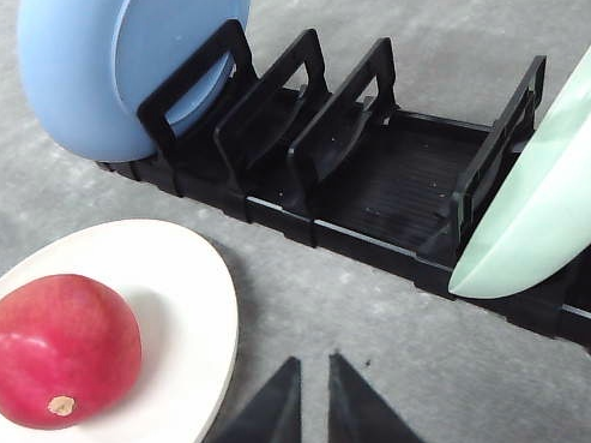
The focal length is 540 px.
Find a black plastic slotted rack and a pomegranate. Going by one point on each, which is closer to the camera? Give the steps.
Black plastic slotted rack: pixel (377, 183), depth ~ 35.0 cm
Pomegranate: pixel (59, 341), depth ~ 25.7 cm
Comparison: 25.7 < 35.0
Closer to the camera: pomegranate
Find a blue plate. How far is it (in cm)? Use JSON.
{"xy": [107, 24], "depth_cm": 29.4}
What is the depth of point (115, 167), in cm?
43.8
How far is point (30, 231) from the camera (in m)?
0.429
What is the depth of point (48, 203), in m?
0.446
